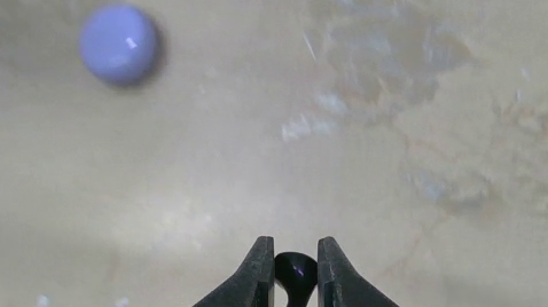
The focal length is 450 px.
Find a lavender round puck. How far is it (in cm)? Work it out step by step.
Pixel: (118, 38)
Edge pixels: (106, 80), (131, 5)
Span in the image = √((131 − 106)² + (80 − 5)²) = 79 px
True span ≈ 4.9 cm
Depth = focal length × true span ÷ span in the image = 450 × 4.9 ÷ 79 = 27.9 cm
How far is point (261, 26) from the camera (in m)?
0.279
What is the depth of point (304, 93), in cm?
26.8
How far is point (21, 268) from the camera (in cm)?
28.5
